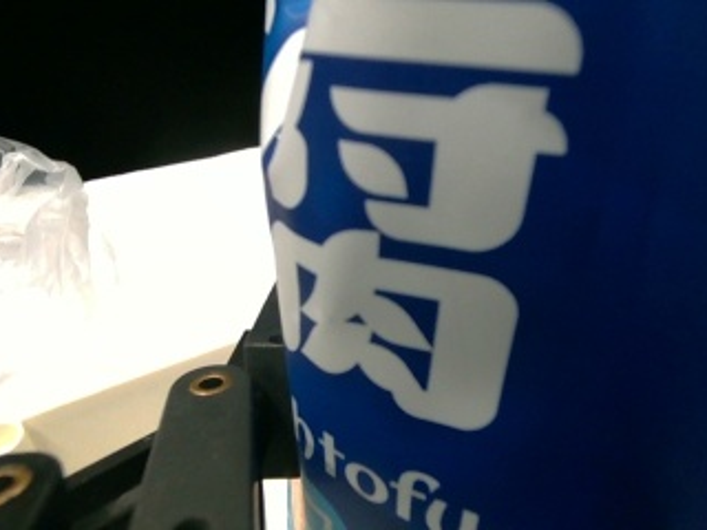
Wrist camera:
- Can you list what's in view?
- A blue can or similar container with white lettering, a crumpled plastic bag, a white surface and black gripper parts.
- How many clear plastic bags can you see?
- Just one
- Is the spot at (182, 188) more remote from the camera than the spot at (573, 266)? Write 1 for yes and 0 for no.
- 1
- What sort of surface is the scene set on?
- A bright white, table-like surface
